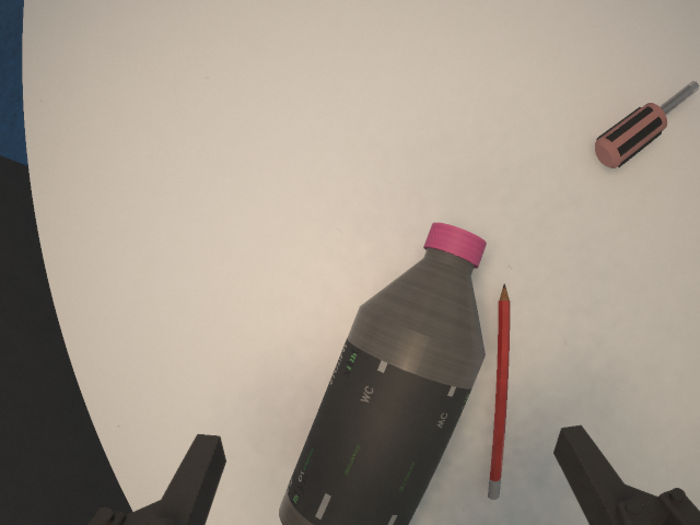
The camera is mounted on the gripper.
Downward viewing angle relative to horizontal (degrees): 82°
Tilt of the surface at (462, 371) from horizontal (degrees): 40°
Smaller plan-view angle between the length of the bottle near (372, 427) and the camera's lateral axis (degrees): 68°
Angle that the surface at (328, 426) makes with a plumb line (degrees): 42°
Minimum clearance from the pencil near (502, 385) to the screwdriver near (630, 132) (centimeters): 10.3 cm
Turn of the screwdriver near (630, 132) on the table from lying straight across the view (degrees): 34°
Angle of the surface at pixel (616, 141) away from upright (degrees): 81°
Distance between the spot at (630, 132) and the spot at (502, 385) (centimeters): 17.5 cm
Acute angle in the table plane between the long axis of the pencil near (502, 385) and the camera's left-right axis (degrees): 89°
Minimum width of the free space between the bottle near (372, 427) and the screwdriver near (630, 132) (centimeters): 10.5 cm
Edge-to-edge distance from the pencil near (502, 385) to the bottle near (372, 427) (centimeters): 2.2 cm
